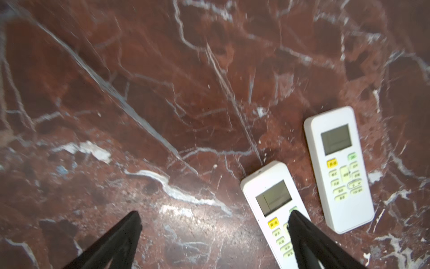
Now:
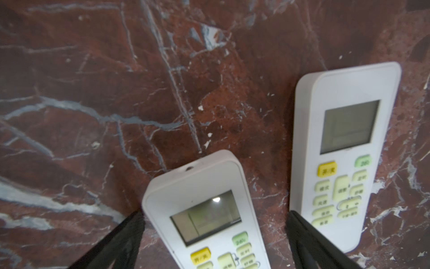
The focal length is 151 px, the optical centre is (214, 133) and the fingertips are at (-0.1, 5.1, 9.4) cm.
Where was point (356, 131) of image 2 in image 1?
[341, 141]
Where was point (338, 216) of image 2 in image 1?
[350, 192]
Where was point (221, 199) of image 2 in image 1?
[279, 186]
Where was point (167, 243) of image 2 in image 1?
[255, 214]
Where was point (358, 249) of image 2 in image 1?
[386, 230]
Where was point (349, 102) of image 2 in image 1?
[331, 127]
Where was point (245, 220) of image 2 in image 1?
[294, 198]
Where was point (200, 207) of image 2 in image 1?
[269, 191]
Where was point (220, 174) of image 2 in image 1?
[277, 171]
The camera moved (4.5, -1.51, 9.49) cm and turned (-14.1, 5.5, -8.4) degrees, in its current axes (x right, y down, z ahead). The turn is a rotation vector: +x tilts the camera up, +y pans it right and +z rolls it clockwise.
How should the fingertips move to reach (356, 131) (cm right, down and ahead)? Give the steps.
In image 1: (341, 141)
Lens distortion: small
Corrected for the turn = (341, 141) rotated by (14.1, -5.5, 8.4) degrees = (319, 121)
Parallax in x = 319 − 356 = -37 px
Pixels from centre = 319 − 214 = 105 px
Depth = (focal length × move right − pixels from centre × move ahead) / parallax = (151 × 4.5 − 105 × 9.49) / (-37) = (679.5 − 996.45) / (-37) = -316.95 / (-37) = 8.6 cm
Right of the camera = (x − centre x) × depth / focal length = (356 − 214) × 8.6 / 151 = 8.1 cm
Down from the camera = (y − centre y) × depth / focal length = (131 − 133) × 8.6 / 151 = -0.1 cm
Offset = (right, down, depth) − fingertips = (8.1, -0.1, 8.6) − (-0.1, 5.1, 9.4) = (8.2, -5.2, -0.8) cm
Would the fingertips close on that exact spot? no
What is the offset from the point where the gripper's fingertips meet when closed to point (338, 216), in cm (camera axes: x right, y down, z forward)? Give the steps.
In image 1: (350, 192)
Lens distortion: small
Corrected for the turn = (350, 192) rotated by (14.1, -5.5, 8.4) degrees = (312, 165)
Parallax in y = 165 − 216 = -51 px
Pixels from centre = 165 − 133 = 32 px
Depth = (focal length × move down − pixels from centre × move ahead) / parallax = (151 × (-1.51) − 32 × 9.49) / (-51) = (-228.01 − 303.68) / (-51) = -531.69 / (-51) = 10.4 cm
Right of the camera ≈ 8.6 cm
Down from the camera ≈ 5.3 cm
Offset = (right, down, depth) − fingertips = (8.6, 5.3, 10.4) − (-0.1, 5.1, 9.4) = (8.7, 0.2, 1.0) cm
Would the fingertips close on that exact spot? no
